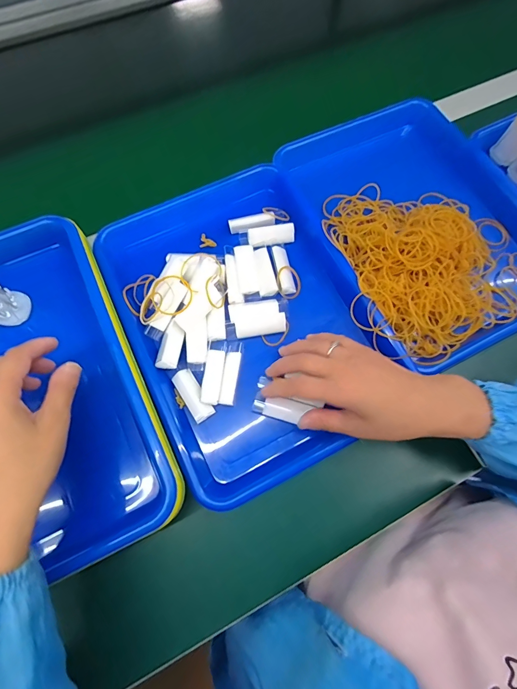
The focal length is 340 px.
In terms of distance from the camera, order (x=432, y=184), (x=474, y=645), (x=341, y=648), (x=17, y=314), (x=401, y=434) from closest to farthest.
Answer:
1. (x=474, y=645)
2. (x=341, y=648)
3. (x=401, y=434)
4. (x=17, y=314)
5. (x=432, y=184)

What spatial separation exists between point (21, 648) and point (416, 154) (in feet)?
2.194

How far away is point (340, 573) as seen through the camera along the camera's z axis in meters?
0.300

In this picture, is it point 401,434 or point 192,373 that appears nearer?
point 401,434

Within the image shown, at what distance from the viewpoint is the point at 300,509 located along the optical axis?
39.7 centimetres

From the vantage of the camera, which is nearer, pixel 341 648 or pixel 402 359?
pixel 341 648

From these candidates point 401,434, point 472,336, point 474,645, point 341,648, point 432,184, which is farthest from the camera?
point 432,184

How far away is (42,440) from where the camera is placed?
237 mm

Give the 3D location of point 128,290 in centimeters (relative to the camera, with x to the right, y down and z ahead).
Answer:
(-14.7, -6.1, 37.7)

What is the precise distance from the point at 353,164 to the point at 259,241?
1.007 ft

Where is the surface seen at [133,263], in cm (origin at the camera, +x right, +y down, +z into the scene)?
(-14.8, -9.6, 39.7)

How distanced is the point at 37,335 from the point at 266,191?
31.9 centimetres

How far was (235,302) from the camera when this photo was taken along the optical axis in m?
0.377

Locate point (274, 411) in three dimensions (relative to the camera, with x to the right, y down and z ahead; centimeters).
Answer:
(1.6, 6.8, 34.3)

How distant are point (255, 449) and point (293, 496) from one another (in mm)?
109

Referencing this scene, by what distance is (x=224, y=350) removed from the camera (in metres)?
0.356

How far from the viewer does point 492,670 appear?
0.183m

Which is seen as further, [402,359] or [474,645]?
[402,359]

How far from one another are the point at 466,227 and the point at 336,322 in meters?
0.188

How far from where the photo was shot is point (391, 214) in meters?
0.423

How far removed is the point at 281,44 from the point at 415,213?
1.995 meters

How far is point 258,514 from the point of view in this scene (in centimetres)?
39.9

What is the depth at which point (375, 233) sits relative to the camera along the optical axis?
397 millimetres
